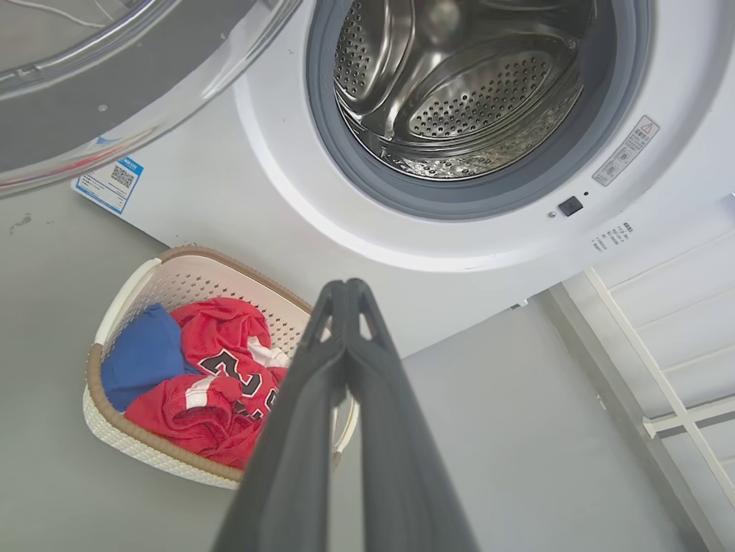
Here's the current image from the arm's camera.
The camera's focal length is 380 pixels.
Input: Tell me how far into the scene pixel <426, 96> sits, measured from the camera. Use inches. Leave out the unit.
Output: 30.2
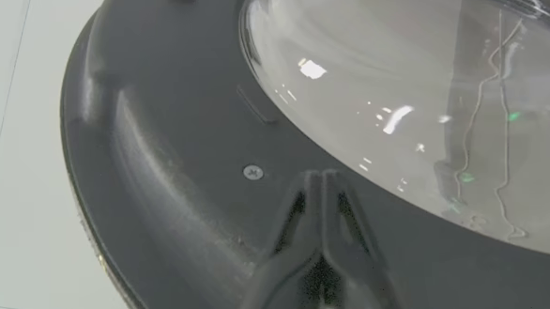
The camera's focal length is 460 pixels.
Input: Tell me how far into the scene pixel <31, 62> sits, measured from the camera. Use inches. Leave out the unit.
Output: 46.6
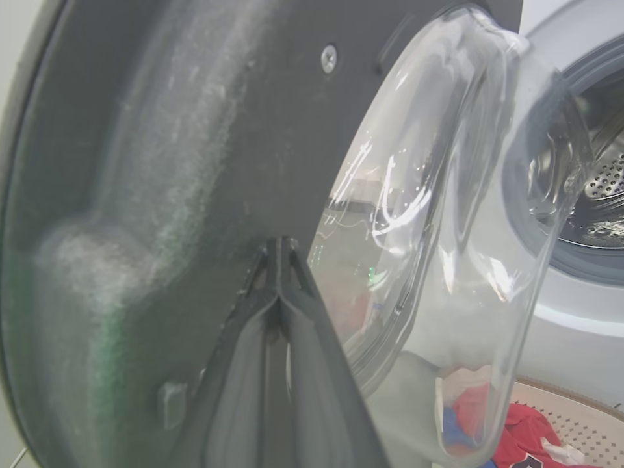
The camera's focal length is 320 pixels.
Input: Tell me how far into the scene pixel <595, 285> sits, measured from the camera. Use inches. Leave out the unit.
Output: 18.8
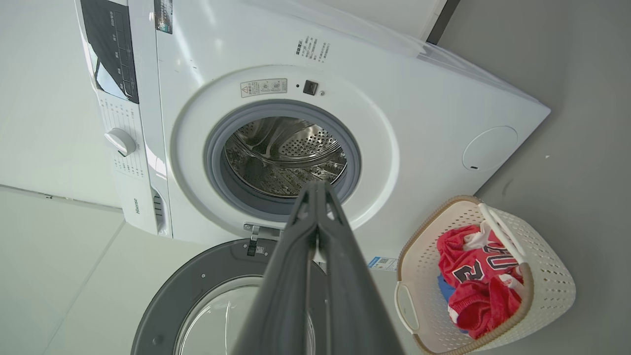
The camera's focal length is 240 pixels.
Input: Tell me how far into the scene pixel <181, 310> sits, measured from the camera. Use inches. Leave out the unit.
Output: 20.7
